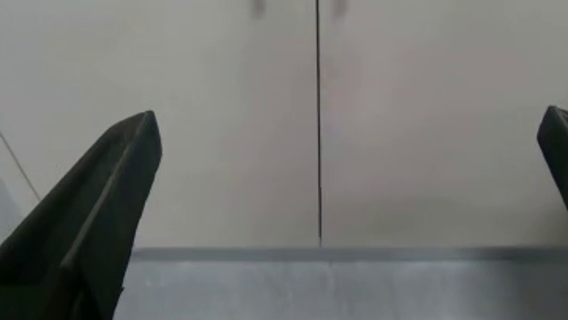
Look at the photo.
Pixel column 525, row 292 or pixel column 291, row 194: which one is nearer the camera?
Pixel column 291, row 194.

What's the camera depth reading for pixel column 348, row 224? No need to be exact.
770 mm.

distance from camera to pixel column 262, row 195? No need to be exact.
735 mm.

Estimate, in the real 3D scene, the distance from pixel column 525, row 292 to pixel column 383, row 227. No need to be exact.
301 mm.

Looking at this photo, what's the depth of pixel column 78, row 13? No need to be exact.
539 mm.

